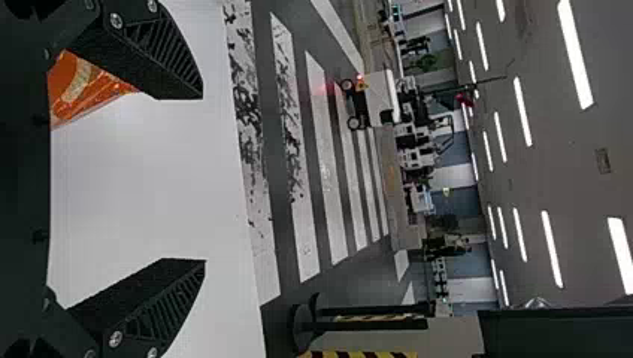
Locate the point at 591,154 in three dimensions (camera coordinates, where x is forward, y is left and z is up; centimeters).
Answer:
(349.9, -294.4, 25.4)

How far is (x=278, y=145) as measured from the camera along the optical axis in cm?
249.2

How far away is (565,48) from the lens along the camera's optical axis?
146.55 inches

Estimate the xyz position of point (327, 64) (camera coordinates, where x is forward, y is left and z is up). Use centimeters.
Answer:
(417.3, -7.9, 145.5)

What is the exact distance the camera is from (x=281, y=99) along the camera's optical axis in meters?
2.69

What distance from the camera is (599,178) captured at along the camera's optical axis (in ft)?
11.19

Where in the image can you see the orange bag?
[85,85]

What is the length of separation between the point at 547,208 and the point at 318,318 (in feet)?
15.30

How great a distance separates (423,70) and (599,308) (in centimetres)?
1509.2

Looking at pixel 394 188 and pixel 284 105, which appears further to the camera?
pixel 394 188

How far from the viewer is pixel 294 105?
291.7 cm

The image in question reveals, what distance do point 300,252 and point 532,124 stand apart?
483.9 centimetres

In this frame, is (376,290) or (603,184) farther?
(376,290)

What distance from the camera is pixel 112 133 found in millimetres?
395

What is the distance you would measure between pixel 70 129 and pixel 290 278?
212.1cm

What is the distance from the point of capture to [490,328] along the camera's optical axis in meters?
1.31

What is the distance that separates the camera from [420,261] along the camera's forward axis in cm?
1074.5

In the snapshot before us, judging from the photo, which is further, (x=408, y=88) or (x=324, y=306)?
(x=408, y=88)
